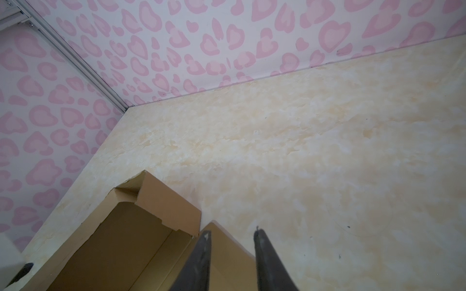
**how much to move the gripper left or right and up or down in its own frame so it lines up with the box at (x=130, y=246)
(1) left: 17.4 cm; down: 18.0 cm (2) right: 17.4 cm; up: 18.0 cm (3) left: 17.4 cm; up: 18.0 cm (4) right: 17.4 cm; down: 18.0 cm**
(1)

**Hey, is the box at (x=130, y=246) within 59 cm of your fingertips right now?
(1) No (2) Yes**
(2)

